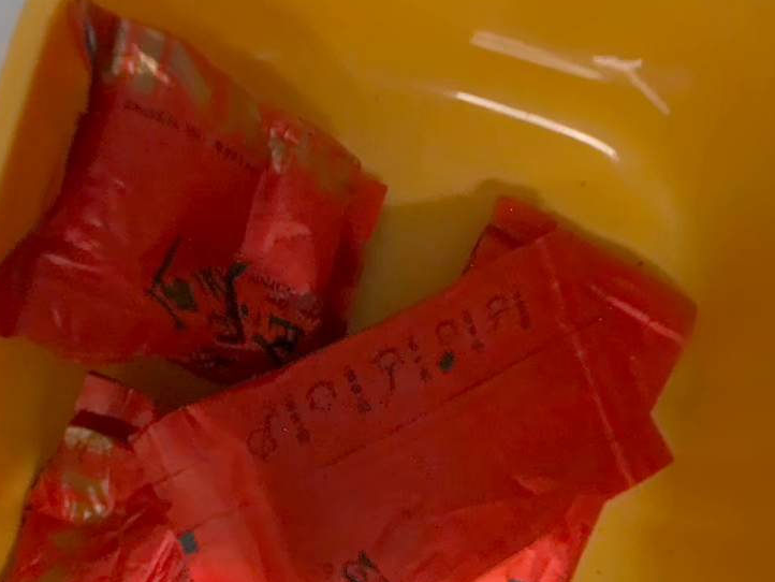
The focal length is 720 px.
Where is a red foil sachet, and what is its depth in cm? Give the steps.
Pixel: (201, 236)
Opposite edges: (140, 358), (230, 79)
Span in pixels = sqrt((230 - 140)^2 + (358 - 79)^2) = 293 px
Actual span ≈ 5.1 cm
Depth = focal length * actual span / span in pixels = 720 * 5.1 / 293 = 12.5 cm
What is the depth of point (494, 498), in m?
0.143
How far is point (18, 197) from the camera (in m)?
0.117
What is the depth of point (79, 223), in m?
0.121
